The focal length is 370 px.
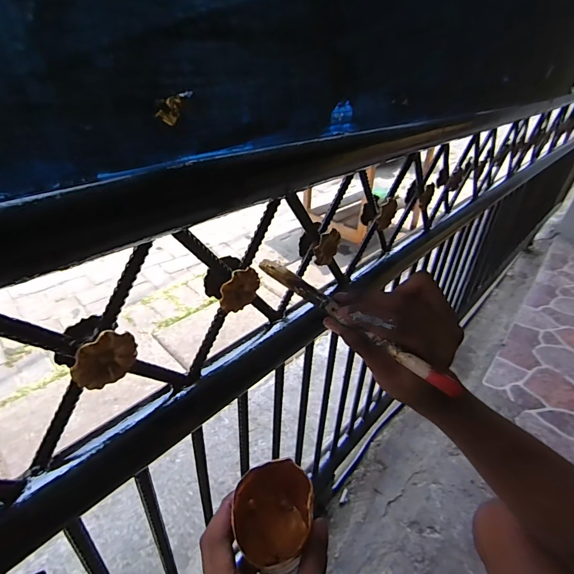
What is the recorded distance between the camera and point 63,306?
1547 millimetres

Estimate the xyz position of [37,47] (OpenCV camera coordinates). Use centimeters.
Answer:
(-9.3, -8.9, 13.5)

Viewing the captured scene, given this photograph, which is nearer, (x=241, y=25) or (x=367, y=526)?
(x=241, y=25)

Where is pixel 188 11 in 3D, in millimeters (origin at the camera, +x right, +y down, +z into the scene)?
(-46, -128, 171)

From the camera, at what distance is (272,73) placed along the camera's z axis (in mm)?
223

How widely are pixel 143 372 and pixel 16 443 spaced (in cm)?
110.3

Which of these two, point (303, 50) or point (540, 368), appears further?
point (540, 368)

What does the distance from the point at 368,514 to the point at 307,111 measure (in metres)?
0.861

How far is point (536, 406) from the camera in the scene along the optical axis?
3.453 ft

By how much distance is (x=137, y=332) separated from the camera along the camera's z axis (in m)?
1.549

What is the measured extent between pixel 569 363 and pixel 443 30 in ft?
4.049

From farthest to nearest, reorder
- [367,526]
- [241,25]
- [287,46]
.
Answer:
[367,526] → [287,46] → [241,25]

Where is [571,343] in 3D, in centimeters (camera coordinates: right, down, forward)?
(97.6, 19.4, 125.6)

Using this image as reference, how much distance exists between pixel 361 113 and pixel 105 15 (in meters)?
0.210

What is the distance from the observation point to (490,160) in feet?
2.636

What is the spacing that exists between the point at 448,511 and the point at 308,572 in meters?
0.684

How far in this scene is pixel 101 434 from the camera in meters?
0.279

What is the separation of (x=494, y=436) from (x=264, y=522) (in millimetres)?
226

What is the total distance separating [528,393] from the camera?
107.2cm

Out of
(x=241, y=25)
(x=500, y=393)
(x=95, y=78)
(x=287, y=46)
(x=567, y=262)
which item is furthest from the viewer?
(x=567, y=262)

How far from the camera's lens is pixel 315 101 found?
0.261 metres

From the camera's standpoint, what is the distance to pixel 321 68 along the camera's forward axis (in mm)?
250
